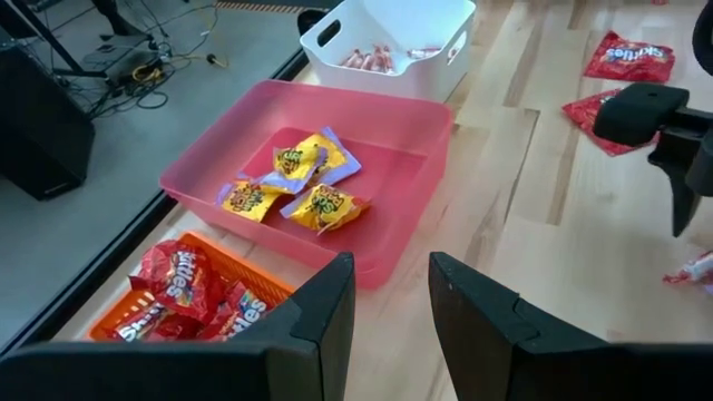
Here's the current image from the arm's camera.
1. I'd like the distance from the camera to the point at <50, 185>. Report lengths in metres.
1.970 metres
2. Depth of the point at <380, 283> minus depth of the point at <471, 344> (metres)?
0.234 metres
3. Report the depth value at the point at <246, 242>. Report lengths in metres.
0.376 metres
4. Of the point at <485, 108> and the point at <194, 43>, which has the smaller depth?
the point at <485, 108>
5. Between the point at <194, 43> and the point at <485, 108>, what's the distance (metres)?
3.212 metres
6. depth from camera for the point at <61, 195>
Report lengths in metres.
2.027 metres
